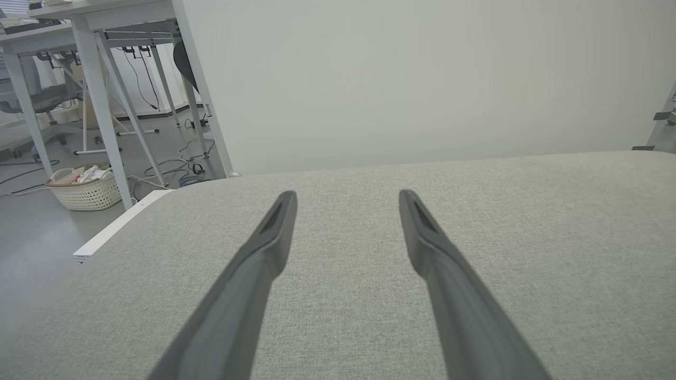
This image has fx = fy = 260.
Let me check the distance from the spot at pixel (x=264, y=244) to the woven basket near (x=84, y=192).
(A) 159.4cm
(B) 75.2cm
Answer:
A
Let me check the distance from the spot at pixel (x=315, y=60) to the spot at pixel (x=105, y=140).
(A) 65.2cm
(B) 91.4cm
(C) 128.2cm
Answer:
B
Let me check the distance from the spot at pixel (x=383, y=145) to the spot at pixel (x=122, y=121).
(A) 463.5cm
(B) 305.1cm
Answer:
B
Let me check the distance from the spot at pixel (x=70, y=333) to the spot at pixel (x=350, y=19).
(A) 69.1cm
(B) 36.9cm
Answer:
A
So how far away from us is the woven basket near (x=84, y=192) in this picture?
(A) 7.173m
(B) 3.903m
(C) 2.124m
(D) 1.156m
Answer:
D
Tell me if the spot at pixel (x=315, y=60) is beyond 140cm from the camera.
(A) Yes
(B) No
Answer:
B
